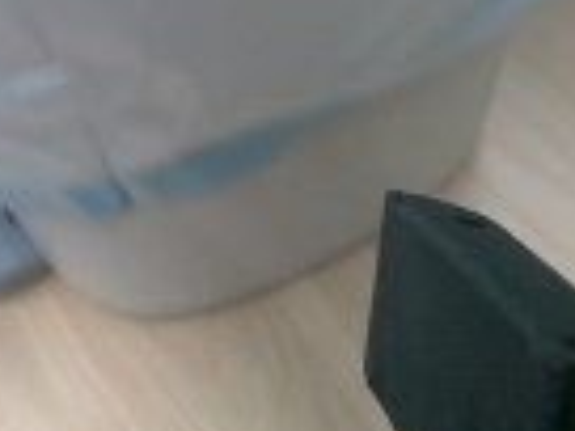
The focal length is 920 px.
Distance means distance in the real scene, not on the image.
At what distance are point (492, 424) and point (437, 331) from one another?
1.2 cm

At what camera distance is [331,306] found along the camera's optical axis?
12.94 inches

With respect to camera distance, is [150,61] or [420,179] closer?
[150,61]

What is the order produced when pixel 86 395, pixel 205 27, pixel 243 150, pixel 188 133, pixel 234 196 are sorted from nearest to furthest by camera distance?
pixel 205 27
pixel 188 133
pixel 243 150
pixel 234 196
pixel 86 395

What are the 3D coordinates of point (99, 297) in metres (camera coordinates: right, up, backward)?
(-0.066, -0.029, -0.320)

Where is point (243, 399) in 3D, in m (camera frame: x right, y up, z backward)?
(-0.016, -0.061, -0.312)

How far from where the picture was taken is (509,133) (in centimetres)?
36.3

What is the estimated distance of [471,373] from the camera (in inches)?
3.48

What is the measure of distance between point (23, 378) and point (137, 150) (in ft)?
0.478

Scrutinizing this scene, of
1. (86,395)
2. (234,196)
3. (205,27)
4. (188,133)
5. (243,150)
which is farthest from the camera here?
(86,395)

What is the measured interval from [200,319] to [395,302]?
0.748ft

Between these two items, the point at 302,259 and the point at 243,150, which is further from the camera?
the point at 302,259

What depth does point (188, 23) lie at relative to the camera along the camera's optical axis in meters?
0.169

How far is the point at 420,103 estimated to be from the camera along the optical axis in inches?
11.19

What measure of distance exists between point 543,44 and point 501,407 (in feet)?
1.057

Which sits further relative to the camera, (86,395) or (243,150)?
(86,395)

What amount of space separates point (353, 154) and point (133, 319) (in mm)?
103

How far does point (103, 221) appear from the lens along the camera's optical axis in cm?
25.2

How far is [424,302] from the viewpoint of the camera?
9.7 cm

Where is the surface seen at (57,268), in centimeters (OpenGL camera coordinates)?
(-8.2, -1.9, -32.2)

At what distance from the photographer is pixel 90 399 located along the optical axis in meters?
0.313

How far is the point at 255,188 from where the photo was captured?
26.7 cm

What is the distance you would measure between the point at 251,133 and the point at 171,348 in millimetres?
117
